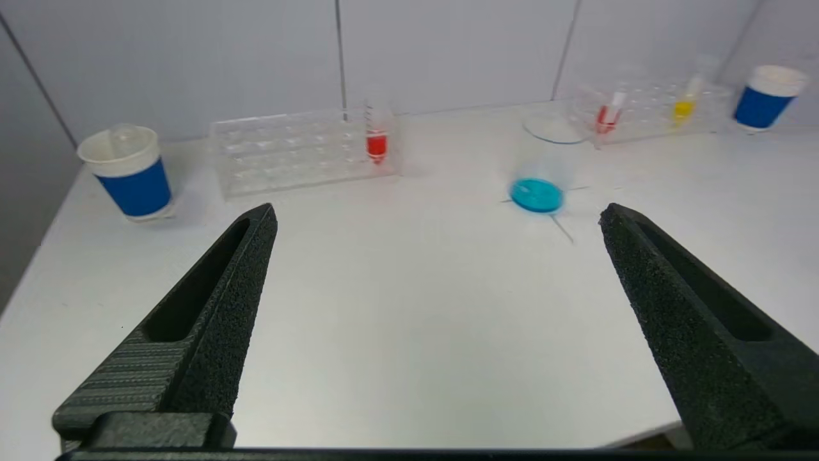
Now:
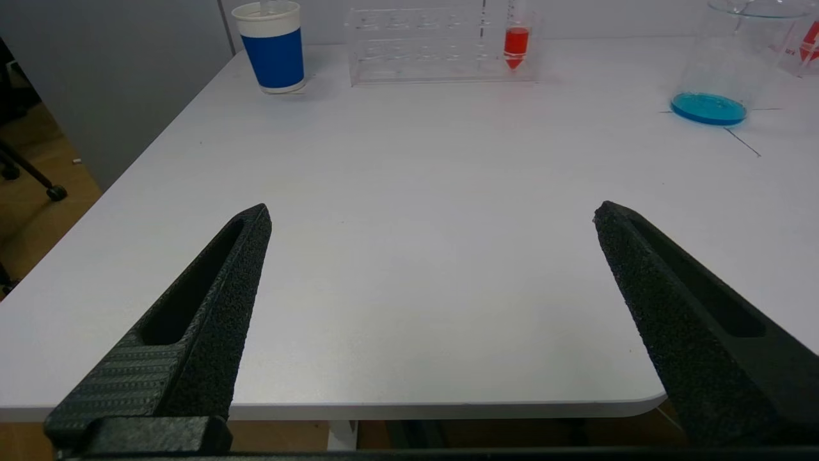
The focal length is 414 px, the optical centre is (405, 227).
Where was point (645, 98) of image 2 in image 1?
[490, 186]
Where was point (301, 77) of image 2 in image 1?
[168, 198]
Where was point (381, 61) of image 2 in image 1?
[251, 173]
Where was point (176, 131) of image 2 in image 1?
[32, 293]
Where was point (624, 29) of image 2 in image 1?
[468, 104]
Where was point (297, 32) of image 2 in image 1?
[157, 162]
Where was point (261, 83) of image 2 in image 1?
[126, 213]
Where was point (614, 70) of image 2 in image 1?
[464, 154]
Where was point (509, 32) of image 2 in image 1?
[369, 138]
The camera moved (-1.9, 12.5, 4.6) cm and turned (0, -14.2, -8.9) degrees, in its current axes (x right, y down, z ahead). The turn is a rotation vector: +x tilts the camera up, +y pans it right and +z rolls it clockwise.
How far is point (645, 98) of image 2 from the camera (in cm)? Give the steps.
Match in image 1: (490, 186)
Lens distortion: small
Without the rotation = (490, 186) rotated by (0, 14.2, 8.9) degrees = (611, 206)
Shift in y = 206 - 98 = 108 px
Pixels from centre = 206 - 227 = -21 px
Depth = (focal length * move down - pixels from centre * move ahead) / shift = (414 * 12.5 - (-21) * 4.6) / 108 = (5175 - (-96.6)) / 108 = 5271.6 / 108 = 48.8 cm
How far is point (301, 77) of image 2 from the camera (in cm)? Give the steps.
Match in image 1: (168, 198)
Lens distortion: small
Without the rotation = (168, 198) rotated by (0, 14.2, 8.9) degrees = (295, 176)
Shift in y = 176 - 77 = 99 px
Pixels from centre = 176 - 227 = -51 px
Depth = (focal length * move down - pixels from centre * move ahead) / shift = (414 * 12.5 - (-51) * 4.6) / 99 = (5175 - (-234.6)) / 99 = 5409.6 / 99 = 54.6 cm
